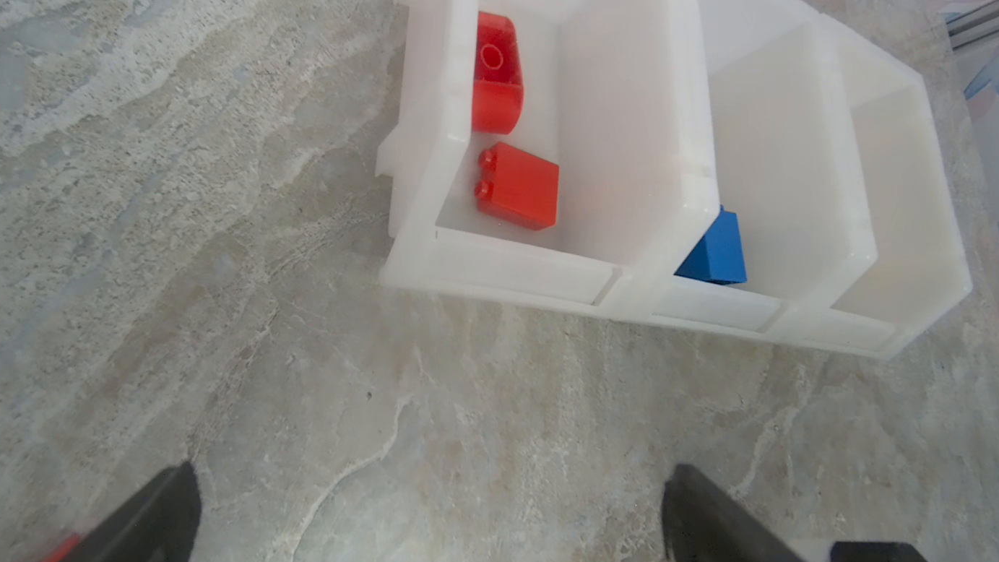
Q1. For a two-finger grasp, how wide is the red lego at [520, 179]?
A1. 42 mm

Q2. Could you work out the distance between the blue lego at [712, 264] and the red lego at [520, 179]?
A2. 119 mm

